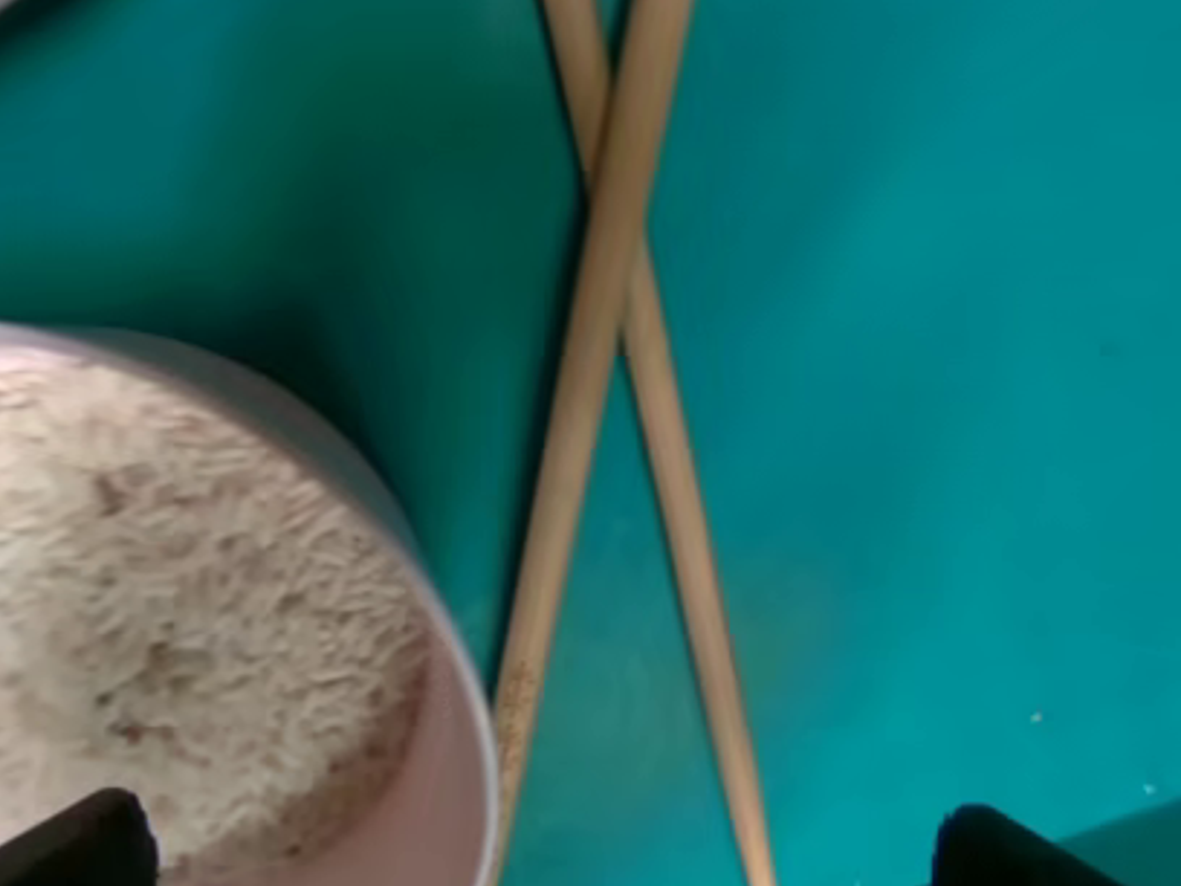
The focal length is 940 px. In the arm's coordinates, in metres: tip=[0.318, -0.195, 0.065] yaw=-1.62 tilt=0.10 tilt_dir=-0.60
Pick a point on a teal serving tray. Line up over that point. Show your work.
Teal serving tray: pixel (1008, 366)
Where the gripper would land: (521, 575)
Error right in the picture ≈ 0.078 m
Error up in the picture ≈ 0.033 m
Picture right, in the arm's axes = (cos(yaw), sin(yaw)) = (cos(-1.62), sin(-1.62)) = (-0.049, -0.999)
Picture up, in the arm's axes = (-sin(yaw), cos(yaw)) = (0.999, -0.049)
Move = error right × picture right + error up × picture up = 0.078 × (-0.049, -0.999) + 0.033 × (0.999, -0.049) = (0.029, -0.080) m
New position = tip + move = (0.318, -0.195) + (0.029, -0.080) = (0.347, -0.275) m
Length of the move = √(0.029² + (-0.080)²) = 0.085 m
Lined up already (within 0.02 m)? 0.085 ≥ 0.02, so no
